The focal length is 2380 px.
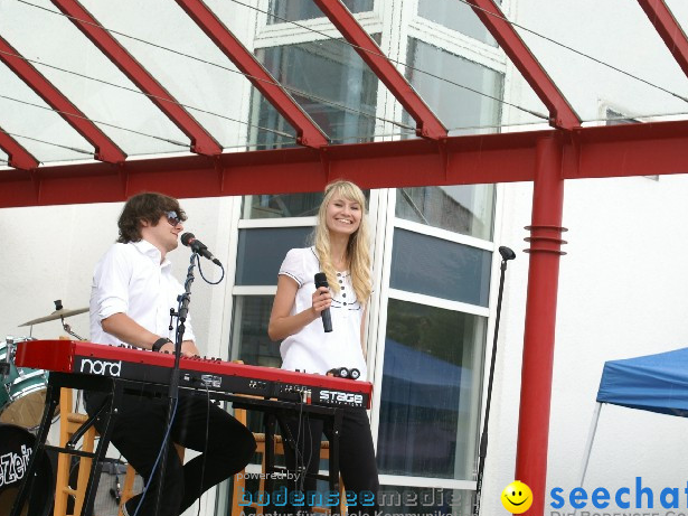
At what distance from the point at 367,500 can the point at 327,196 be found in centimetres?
127

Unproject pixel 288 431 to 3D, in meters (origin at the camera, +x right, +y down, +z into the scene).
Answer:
(-0.21, 0.65, 8.91)

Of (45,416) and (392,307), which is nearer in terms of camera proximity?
(45,416)

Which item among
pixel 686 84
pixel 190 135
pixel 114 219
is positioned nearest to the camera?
pixel 686 84

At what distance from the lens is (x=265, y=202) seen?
665 inches

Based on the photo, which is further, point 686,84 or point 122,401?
point 686,84

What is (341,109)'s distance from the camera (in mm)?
13814

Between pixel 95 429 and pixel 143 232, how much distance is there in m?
1.01

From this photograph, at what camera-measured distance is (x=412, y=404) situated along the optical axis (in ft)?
53.0

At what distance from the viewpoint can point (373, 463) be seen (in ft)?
29.4

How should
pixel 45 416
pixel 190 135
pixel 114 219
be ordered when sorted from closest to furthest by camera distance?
pixel 45 416 → pixel 190 135 → pixel 114 219

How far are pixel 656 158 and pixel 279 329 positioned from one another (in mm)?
3804

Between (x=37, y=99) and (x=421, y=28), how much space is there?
2486 millimetres

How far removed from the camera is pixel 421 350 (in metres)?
16.2

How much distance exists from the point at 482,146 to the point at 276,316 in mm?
4460

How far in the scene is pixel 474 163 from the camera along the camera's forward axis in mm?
13481

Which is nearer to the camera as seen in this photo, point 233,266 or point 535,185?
point 535,185

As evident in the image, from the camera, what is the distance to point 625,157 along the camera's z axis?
41.1 feet

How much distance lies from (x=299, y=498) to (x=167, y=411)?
62 centimetres

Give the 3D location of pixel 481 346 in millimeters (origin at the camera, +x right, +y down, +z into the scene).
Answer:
(967, 621, 16713)

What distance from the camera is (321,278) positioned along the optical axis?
869 cm

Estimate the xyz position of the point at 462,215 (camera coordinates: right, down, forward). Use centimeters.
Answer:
(83, -30, 1662)

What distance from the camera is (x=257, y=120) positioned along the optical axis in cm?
1533
